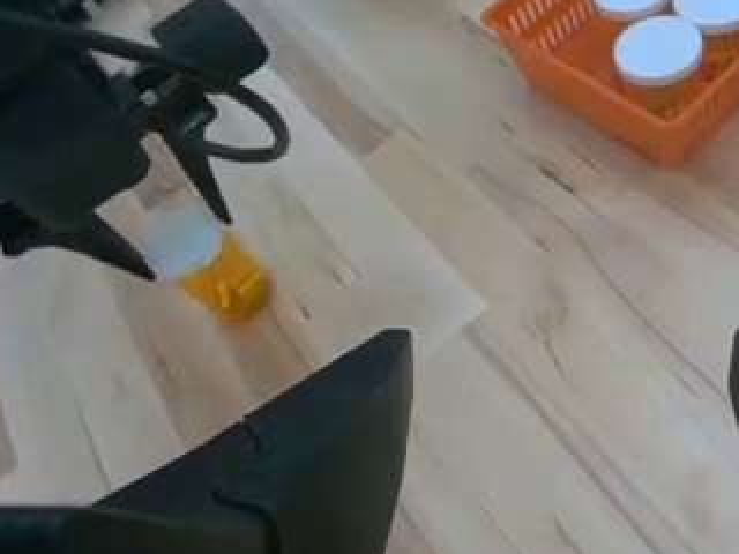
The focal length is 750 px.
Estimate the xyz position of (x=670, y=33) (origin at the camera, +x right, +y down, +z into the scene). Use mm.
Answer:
(154, -125, 360)

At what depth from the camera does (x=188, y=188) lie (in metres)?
0.545

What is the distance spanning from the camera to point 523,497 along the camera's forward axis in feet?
1.135

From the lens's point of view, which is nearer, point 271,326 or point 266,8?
point 271,326

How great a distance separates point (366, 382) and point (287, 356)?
0.356m

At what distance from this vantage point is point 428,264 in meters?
0.432

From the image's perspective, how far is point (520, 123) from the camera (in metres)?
0.458

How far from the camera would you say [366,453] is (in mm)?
84

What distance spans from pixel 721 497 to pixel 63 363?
15.39 inches

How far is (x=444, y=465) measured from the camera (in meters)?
0.370

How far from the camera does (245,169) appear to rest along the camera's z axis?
0.534m

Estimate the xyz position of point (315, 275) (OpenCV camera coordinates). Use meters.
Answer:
(-0.030, -0.001, 0.461)

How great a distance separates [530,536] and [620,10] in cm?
27.2

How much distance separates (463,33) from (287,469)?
497mm

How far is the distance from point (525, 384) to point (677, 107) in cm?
16.6

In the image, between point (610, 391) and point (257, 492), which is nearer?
point (257, 492)

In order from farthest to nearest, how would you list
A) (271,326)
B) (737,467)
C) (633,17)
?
(271,326), (633,17), (737,467)

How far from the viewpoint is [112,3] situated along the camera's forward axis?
0.715 m

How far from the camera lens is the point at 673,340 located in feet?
1.153

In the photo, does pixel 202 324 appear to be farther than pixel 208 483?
Yes

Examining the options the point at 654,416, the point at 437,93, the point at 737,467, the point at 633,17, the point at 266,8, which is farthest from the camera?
the point at 266,8

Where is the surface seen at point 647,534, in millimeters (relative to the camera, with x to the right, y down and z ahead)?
(120, 112, 315)

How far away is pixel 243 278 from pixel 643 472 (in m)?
0.243
